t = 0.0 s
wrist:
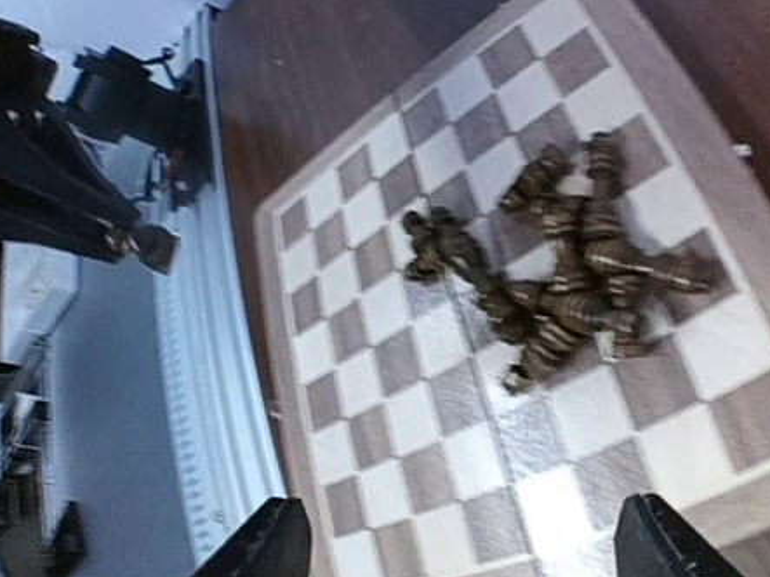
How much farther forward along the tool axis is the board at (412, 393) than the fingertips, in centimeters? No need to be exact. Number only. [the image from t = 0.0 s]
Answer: 16
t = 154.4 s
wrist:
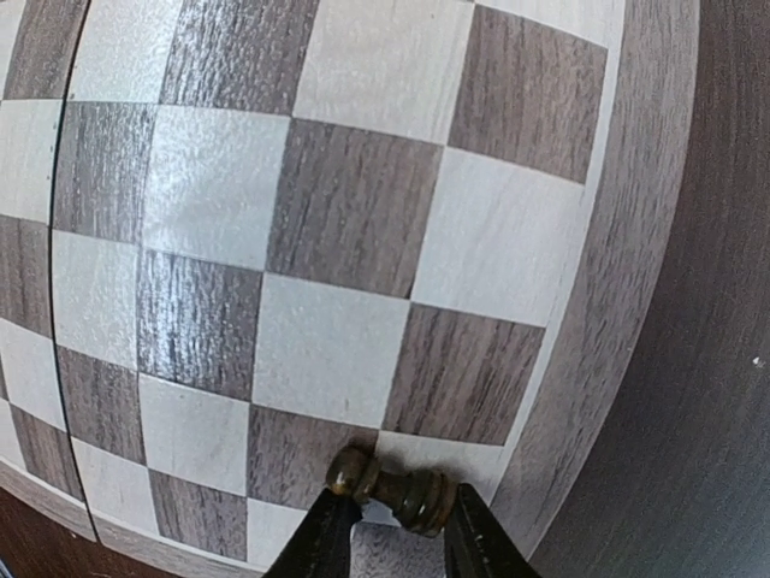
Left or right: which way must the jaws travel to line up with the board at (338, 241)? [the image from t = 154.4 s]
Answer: left
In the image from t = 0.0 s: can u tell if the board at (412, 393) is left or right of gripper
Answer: left
